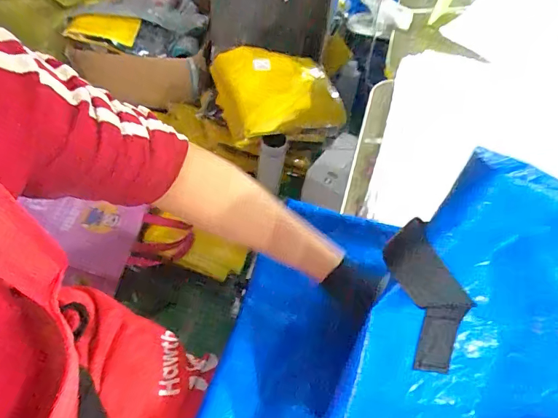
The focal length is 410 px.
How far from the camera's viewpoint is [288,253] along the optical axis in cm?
43.1

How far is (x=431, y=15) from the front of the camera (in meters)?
0.916

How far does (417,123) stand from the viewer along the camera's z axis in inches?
43.37

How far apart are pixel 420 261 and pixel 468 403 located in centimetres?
12.7

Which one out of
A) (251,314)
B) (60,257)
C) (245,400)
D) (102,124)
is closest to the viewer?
(60,257)

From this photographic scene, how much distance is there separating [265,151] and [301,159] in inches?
6.25

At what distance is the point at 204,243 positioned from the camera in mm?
920

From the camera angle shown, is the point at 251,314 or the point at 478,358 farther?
the point at 251,314

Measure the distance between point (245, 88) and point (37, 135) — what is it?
0.749 meters

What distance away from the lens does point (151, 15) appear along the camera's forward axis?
48.08 inches

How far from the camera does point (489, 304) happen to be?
0.313 m

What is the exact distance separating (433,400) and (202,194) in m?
0.274

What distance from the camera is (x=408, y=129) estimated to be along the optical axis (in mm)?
1112

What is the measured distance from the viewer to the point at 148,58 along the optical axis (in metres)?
1.095

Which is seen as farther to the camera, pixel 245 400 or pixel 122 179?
pixel 245 400

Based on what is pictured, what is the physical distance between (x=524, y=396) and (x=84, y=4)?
133.2 centimetres

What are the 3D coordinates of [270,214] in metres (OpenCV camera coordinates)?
(-0.009, 0.006, 0.419)

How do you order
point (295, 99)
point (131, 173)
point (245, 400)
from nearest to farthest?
point (131, 173), point (245, 400), point (295, 99)

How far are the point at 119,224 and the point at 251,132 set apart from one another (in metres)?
0.362

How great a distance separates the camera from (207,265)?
91.4cm

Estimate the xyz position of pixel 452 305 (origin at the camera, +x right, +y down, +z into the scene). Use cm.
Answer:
(11.6, 6.5, 27.3)

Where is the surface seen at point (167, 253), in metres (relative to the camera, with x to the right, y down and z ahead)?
(-0.250, 0.101, 0.919)

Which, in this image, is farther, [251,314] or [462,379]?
[251,314]
